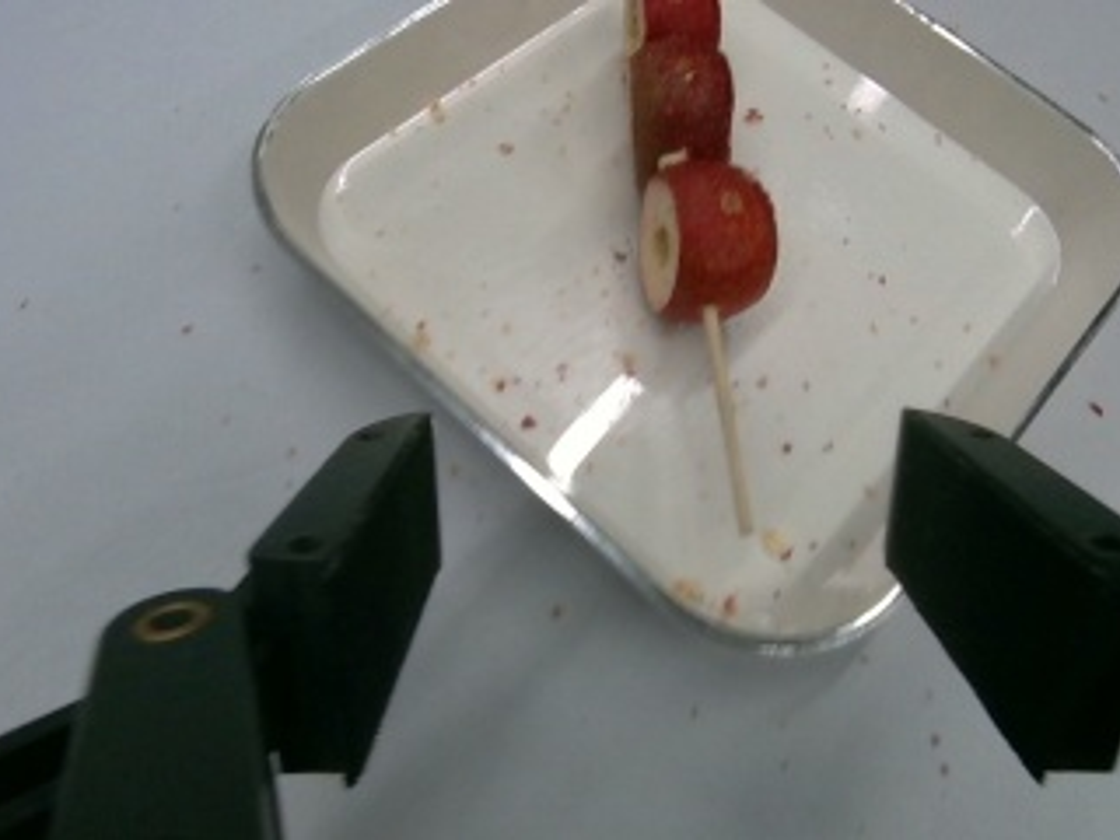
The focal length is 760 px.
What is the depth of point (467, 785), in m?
0.125
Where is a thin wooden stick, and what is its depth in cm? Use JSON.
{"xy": [712, 309], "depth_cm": 14.5}
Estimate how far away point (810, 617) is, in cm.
13.6
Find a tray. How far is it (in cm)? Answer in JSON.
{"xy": [446, 194], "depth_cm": 16.6}
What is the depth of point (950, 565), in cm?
8.7
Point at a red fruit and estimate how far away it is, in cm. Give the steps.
Pixel: (712, 246)
Endpoints: (707, 162), (707, 306)
Size in pixels = 306 − 162 = 144 px
Actual size ≈ 2.7 cm
Distance = focal length × actual size ÷ size in pixels = 760 × 2.7 ÷ 144 = 14.2 cm
